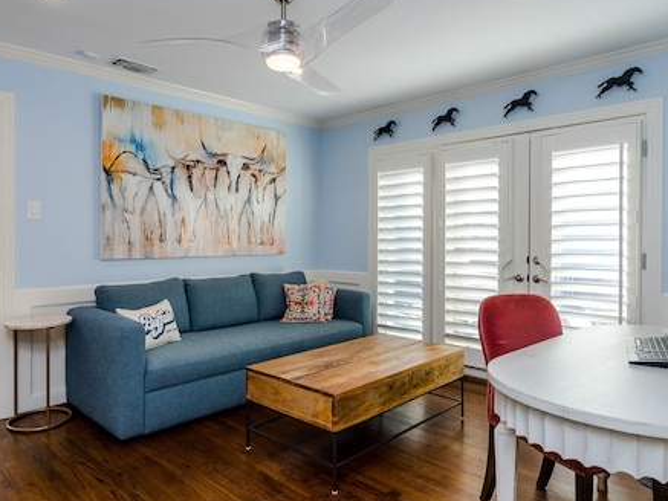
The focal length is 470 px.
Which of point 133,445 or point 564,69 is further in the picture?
point 564,69

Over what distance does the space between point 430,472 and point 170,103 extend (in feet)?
10.9

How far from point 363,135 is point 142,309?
284 centimetres

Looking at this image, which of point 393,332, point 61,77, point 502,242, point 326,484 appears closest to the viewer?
point 326,484

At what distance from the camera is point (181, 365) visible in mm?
2890

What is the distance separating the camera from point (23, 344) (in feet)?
10.2

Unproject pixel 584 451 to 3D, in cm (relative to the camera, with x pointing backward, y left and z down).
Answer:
(-127, -64, 52)

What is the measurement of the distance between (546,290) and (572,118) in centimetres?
130

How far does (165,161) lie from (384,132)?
2136 mm

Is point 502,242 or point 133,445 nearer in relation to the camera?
point 133,445

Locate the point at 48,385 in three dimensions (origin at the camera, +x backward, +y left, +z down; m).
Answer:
(-2.89, 1.82, 0.86)

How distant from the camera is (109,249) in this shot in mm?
3461

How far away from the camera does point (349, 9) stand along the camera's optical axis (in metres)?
2.01

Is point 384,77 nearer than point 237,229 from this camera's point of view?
Yes

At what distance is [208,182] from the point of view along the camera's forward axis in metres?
4.09

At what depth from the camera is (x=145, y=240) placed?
367 cm

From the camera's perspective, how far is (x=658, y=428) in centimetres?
115

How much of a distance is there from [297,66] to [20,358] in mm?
2685

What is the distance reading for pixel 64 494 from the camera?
2.17m

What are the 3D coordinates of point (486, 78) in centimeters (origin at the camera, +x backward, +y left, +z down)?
(-381, -123, -140)

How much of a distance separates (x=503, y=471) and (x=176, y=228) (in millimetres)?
3066

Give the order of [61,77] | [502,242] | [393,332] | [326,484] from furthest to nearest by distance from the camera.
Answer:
[393,332] → [502,242] → [61,77] → [326,484]

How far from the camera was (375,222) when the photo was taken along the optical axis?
4720 millimetres
